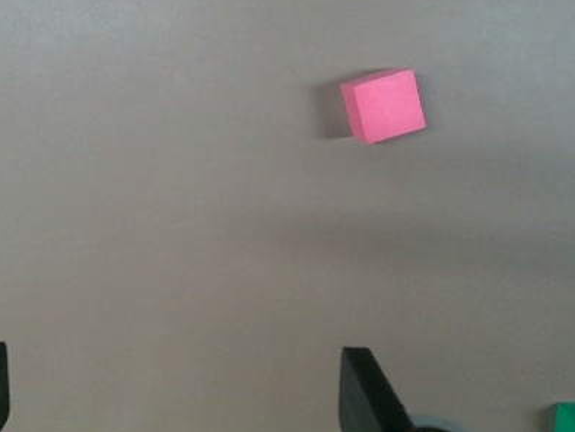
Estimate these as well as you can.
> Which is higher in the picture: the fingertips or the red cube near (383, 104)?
The red cube near (383, 104).
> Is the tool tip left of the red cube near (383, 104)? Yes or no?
yes
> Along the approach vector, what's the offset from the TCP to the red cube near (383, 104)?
Approx. 0.397m.
